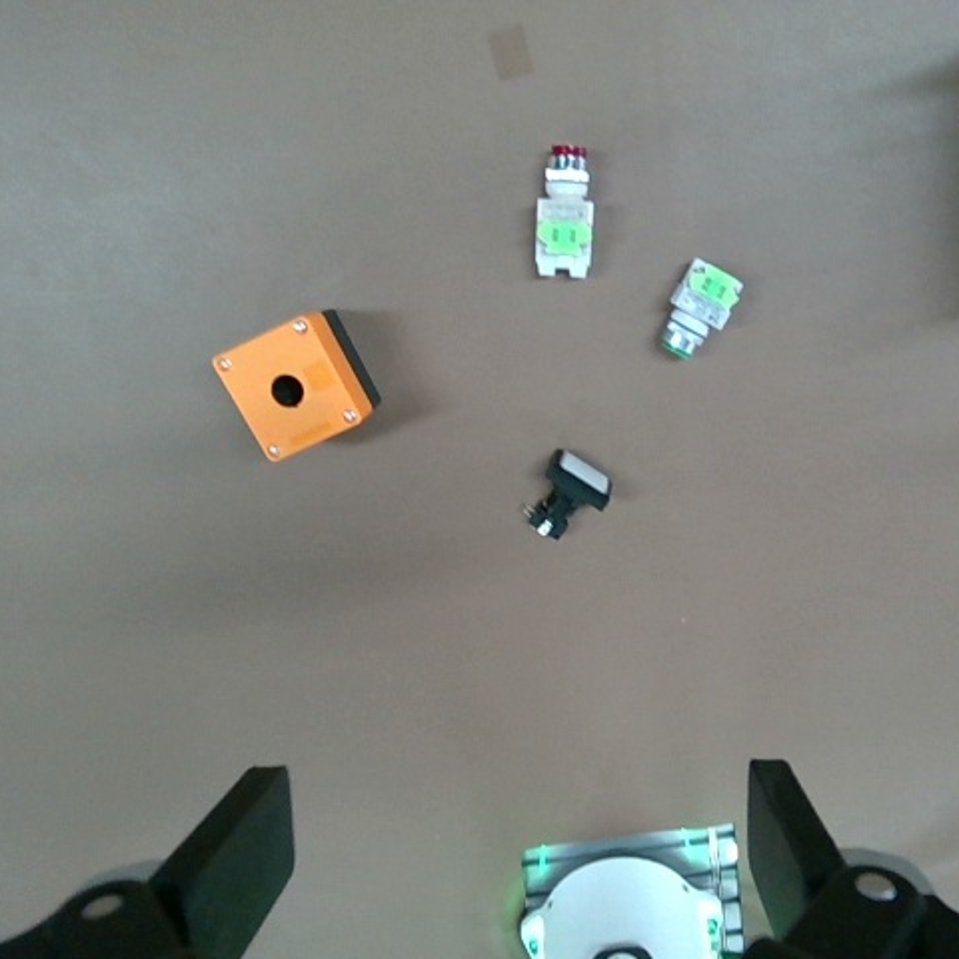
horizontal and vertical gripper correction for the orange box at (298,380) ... left by 17 centimetres, up by 10 centimetres
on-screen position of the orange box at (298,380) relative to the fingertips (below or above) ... above
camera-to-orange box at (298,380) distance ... 50 centimetres
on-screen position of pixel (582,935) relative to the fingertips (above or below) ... below
